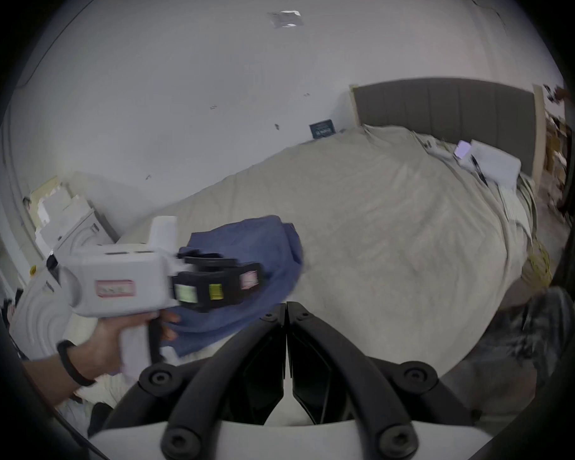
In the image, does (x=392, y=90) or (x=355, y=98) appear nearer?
(x=392, y=90)

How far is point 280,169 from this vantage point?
2.597ft

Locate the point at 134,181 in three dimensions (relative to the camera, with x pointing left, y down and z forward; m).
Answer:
(1.128, -0.348, 0.977)

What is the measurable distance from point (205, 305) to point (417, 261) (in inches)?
12.20

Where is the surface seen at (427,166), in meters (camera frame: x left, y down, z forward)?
(-0.452, -0.202, 0.438)

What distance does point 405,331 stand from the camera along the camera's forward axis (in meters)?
0.179

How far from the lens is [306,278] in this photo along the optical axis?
0.305 meters

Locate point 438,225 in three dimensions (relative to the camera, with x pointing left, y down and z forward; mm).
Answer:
(-305, -8, 278)

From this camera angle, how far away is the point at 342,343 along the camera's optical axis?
62 millimetres

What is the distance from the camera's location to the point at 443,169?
0.405 m

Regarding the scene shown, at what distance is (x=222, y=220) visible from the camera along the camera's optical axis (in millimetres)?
567

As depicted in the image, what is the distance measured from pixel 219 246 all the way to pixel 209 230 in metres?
0.133

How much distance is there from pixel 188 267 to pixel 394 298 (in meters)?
0.271

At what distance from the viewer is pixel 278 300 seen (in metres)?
0.274

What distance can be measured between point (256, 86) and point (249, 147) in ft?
1.398

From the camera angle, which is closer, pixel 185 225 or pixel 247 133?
pixel 185 225

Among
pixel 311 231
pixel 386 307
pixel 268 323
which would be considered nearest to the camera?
pixel 268 323

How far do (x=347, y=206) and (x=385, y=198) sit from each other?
0.326ft

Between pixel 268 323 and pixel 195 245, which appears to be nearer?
pixel 268 323

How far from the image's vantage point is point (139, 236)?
0.780 meters

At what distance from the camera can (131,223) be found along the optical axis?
111.6cm

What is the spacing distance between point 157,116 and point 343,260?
134.2 cm

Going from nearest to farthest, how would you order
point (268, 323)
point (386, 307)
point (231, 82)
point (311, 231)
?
point (268, 323) < point (386, 307) < point (311, 231) < point (231, 82)
